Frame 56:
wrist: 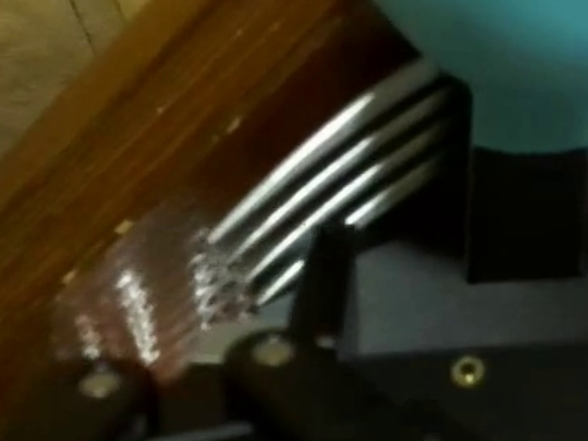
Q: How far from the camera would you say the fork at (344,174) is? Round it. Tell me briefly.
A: Close to 18 cm.
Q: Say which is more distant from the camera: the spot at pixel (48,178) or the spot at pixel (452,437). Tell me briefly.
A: The spot at pixel (48,178) is further away.
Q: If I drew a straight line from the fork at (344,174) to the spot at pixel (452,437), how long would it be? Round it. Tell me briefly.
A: Around 9 cm.
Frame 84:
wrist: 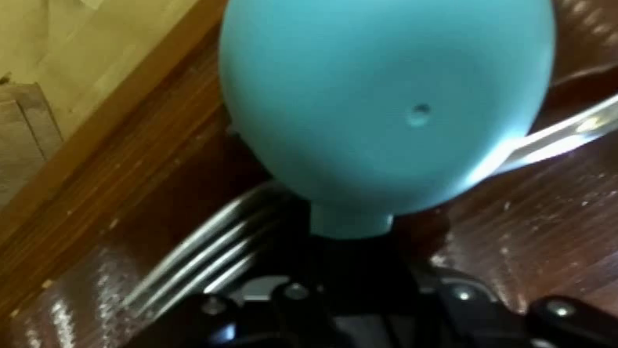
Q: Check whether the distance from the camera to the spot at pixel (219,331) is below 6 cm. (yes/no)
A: no
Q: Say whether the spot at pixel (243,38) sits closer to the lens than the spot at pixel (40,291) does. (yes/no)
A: yes
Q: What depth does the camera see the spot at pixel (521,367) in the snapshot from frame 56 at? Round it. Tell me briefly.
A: Approximately 17 cm.
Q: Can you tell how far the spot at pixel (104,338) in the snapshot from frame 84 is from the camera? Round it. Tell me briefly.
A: Looks like 20 cm.
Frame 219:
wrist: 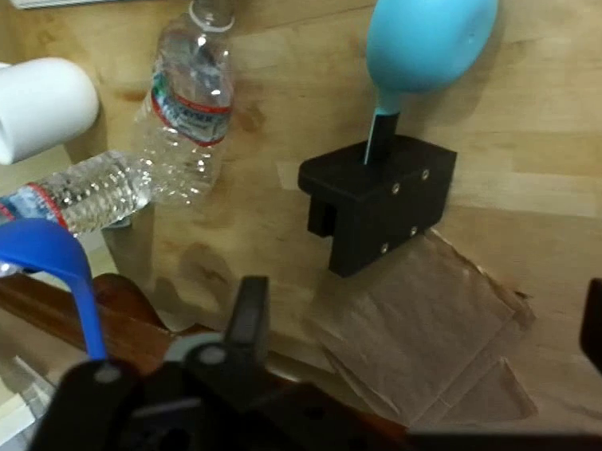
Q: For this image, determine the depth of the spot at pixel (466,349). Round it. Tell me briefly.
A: The camera is 40 cm from the spot at pixel (466,349).
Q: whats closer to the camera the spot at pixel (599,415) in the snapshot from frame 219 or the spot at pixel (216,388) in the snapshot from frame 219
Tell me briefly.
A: It looks like the spot at pixel (216,388) in the snapshot from frame 219 is nearer.
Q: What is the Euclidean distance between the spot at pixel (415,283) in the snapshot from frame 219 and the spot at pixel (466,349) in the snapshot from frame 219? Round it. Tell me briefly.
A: Approximately 6 cm.
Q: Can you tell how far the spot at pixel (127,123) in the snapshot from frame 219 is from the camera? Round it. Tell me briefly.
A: 58 cm or so.
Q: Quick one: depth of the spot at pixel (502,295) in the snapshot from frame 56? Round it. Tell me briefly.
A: It's roughly 18 cm from the lens.
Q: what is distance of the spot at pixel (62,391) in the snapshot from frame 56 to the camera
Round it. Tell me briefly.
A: The depth is 11 cm.
